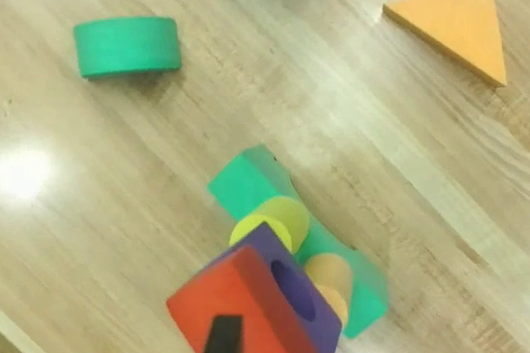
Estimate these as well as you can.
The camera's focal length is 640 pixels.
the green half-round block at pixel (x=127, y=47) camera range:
466 millimetres
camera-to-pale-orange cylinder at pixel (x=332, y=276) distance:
397 millimetres
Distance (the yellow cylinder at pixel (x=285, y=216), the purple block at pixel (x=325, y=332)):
88 millimetres
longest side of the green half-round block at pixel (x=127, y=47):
76 millimetres
